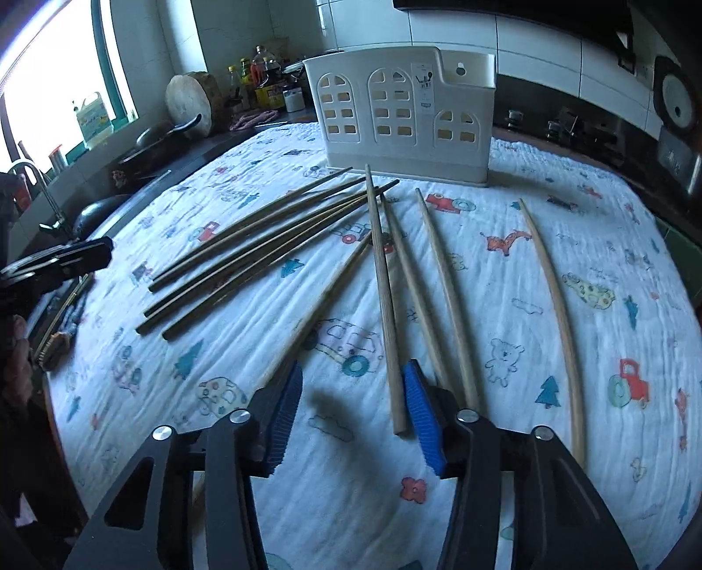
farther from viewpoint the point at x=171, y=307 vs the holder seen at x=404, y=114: holder seen at x=404, y=114
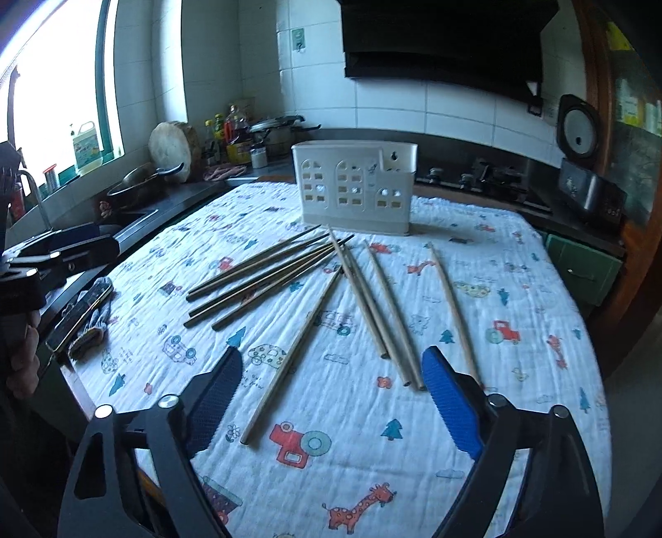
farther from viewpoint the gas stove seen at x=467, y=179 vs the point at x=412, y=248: gas stove seen at x=467, y=179
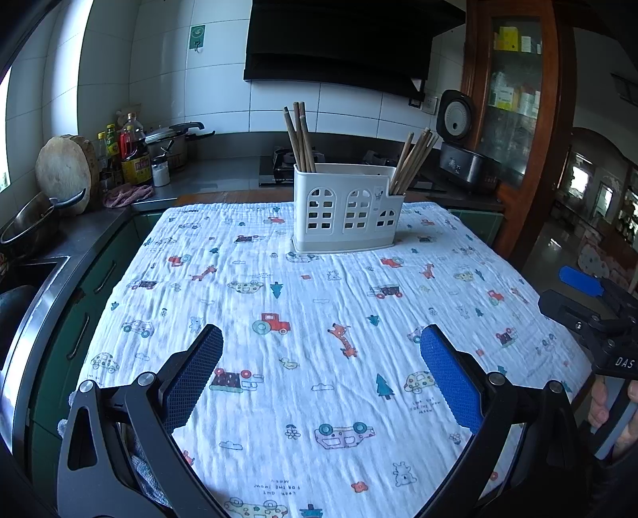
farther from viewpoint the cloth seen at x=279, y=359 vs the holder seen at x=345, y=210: holder
